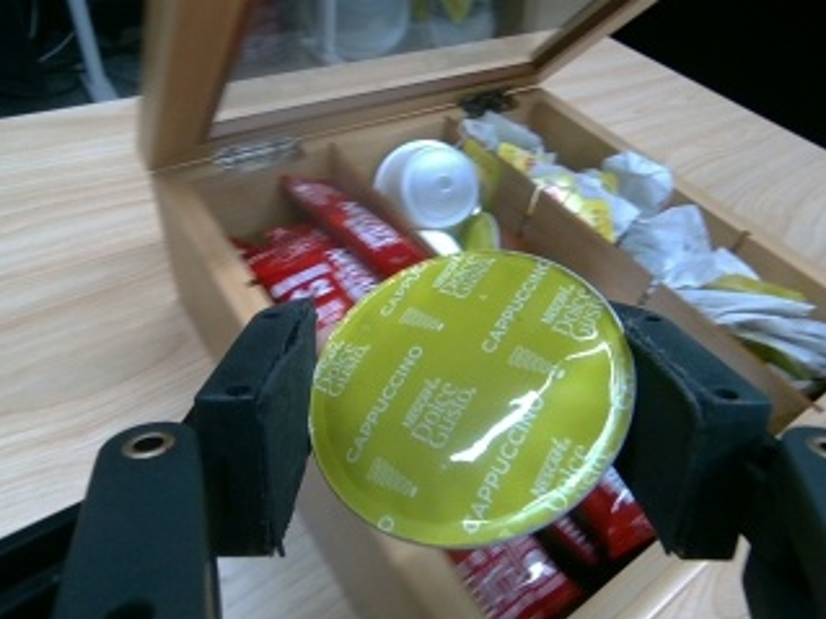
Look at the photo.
The wooden box at <319, 110>, compared to the lid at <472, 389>, appears on the left side in the image.
Sliding the wooden box at <319, 110> over to the lid would move it in the image in this vertical direction: down.
Relative to the wooden box at <319, 110>, the lid in camera depth is closer.
